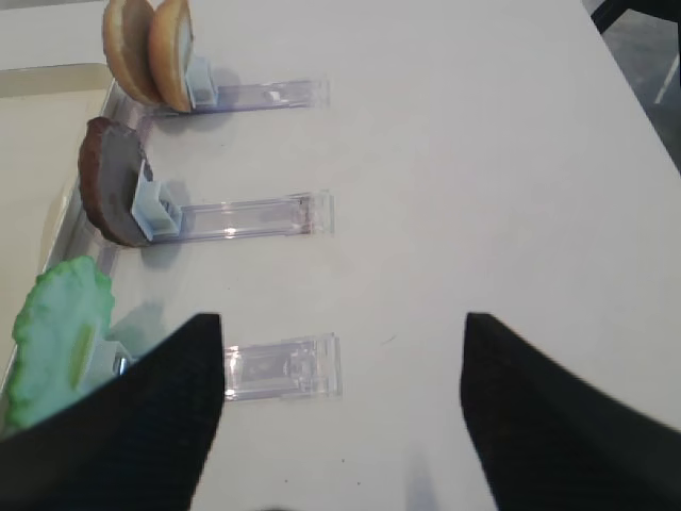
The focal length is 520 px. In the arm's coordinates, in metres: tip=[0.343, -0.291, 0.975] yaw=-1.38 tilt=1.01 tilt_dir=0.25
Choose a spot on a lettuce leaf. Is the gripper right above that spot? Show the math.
Lettuce leaf: pixel (59, 331)
Going straight down, the gripper lands at: (371, 502)
Error right in the image ≈ -0.159 m
Error up in the image ≈ 0.072 m
Image right, in the arm's axes = (cos(yaw), sin(yaw)) = (cos(-1.38), sin(-1.38)) = (0.190, -0.982)
Image up, in the arm's axes = (-sin(yaw), cos(yaw)) = (0.982, 0.190)
Move = error right × image right + error up × image up = -0.159 × (0.190, -0.982) + 0.072 × (0.982, 0.190) = (0.040, 0.170) m
Goal = tip + move = (0.343, -0.291) + (0.040, 0.170) = (0.383, -0.121) m
Distance to move = √(0.040² + 0.170²) = 0.175 m
Lined up (within 0.02 m)? 0.175 ≥ 0.02, so no
